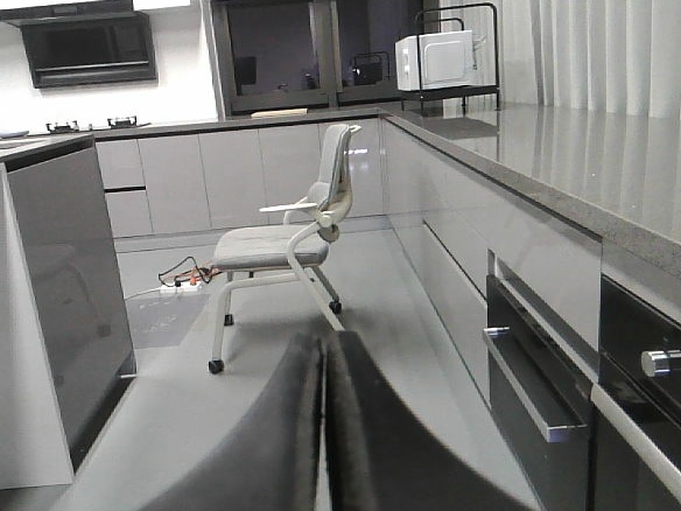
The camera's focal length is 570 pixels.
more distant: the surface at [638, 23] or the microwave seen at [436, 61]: the microwave seen at [436, 61]
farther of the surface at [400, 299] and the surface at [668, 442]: the surface at [400, 299]
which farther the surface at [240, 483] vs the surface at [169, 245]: the surface at [169, 245]
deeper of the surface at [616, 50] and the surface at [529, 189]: the surface at [616, 50]
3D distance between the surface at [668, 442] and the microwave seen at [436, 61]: 2.2 m
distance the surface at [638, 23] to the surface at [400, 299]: 1.5 m
